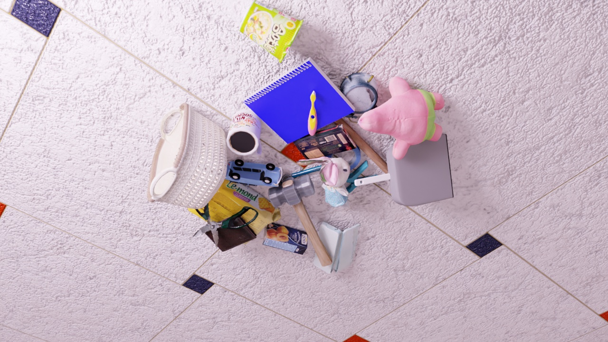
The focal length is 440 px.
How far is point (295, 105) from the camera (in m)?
0.996
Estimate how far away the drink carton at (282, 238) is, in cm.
129.6
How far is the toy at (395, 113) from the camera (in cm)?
99.1
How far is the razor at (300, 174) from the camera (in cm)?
117.1
